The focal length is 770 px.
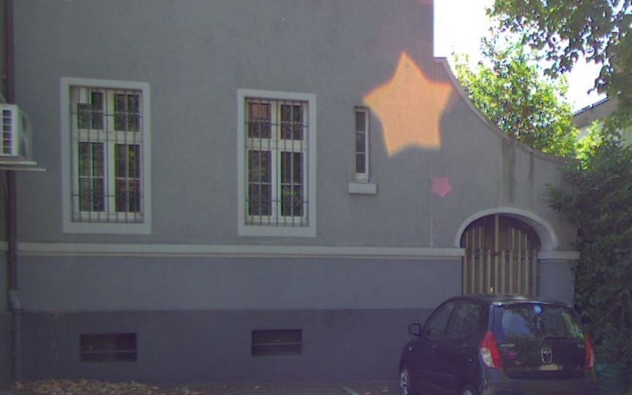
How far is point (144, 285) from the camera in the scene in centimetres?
1215

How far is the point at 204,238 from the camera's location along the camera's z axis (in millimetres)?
12329

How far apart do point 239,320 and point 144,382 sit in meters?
1.68

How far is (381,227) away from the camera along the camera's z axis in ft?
41.8

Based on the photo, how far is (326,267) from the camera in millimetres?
12554

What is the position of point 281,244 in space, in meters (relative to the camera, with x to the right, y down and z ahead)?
(-0.51, 0.73, 12.45)

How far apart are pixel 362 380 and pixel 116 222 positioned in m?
4.36

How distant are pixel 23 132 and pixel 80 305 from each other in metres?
2.49

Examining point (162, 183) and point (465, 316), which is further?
point (162, 183)

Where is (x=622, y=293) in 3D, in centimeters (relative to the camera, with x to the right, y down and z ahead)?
(505, 148, 1210)

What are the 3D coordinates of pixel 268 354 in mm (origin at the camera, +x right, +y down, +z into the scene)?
(-749, 2381, 12276)

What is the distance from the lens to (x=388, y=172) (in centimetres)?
1286

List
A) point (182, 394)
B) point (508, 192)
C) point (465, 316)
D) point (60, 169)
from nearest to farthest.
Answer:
1. point (465, 316)
2. point (182, 394)
3. point (60, 169)
4. point (508, 192)

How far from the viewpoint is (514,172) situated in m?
13.1

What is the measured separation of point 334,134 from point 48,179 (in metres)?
4.29

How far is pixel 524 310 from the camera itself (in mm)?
8478

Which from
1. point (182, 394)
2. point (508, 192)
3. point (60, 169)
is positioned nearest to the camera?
point (182, 394)

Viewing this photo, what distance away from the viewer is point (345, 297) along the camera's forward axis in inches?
494

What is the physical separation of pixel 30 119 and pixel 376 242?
5.36 meters

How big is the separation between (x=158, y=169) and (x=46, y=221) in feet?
5.68

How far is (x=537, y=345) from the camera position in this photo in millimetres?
8230

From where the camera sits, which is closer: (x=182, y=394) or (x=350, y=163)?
(x=182, y=394)

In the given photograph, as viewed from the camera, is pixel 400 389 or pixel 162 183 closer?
pixel 400 389
